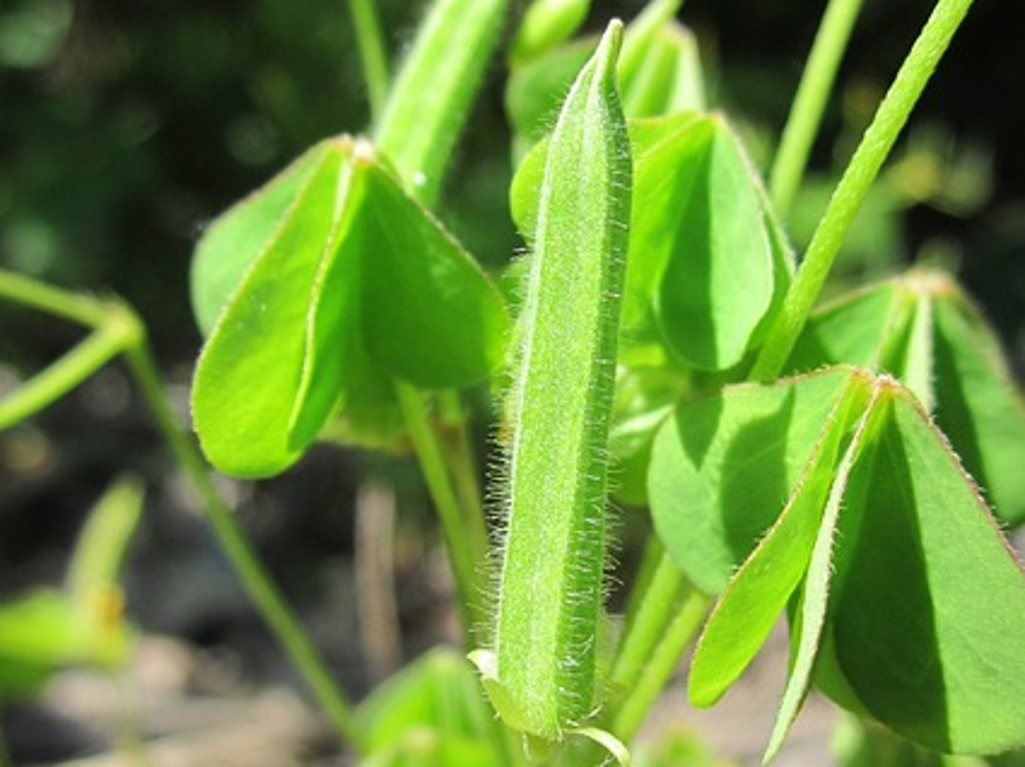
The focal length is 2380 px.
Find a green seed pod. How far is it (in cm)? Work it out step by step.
Location: (565, 418)
Opposite edges: (536, 732), (608, 27)
Span in pixels = sqrt((608 - 536)^2 + (732 - 27)^2) = 709 px
Physical span ≈ 1.7 cm
Distance from the camera = focal length * physical span / span in pixels = 2380 * 1.7 / 709 = 5.7 cm
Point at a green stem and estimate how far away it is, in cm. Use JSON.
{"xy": [934, 44], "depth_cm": 5.8}
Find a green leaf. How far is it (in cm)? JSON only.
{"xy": [891, 589], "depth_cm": 6.5}
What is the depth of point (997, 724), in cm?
6.3
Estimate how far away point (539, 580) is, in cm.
5.8
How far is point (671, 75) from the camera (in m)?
0.078
